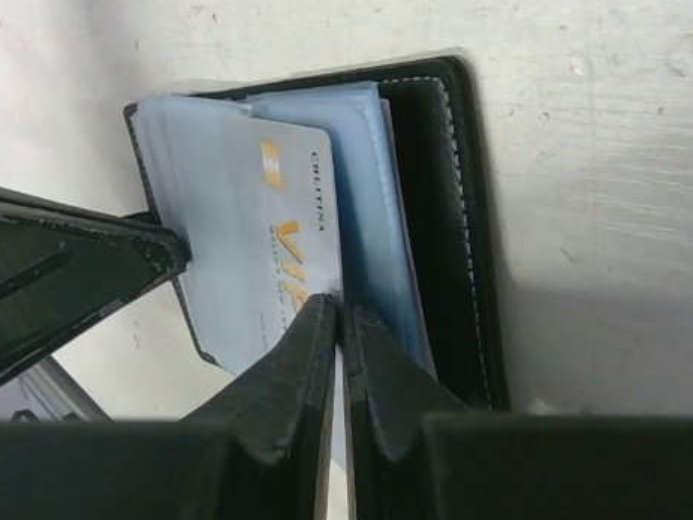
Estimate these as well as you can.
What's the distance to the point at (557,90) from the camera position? approx. 4.2 inches
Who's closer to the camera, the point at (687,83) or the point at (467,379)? the point at (687,83)
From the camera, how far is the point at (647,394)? approx. 4.5 inches
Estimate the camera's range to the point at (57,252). approx. 8.0 inches
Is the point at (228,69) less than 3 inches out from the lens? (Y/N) N
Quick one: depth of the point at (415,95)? approx. 4.9 inches
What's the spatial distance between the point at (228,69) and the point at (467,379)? approx. 4.1 inches
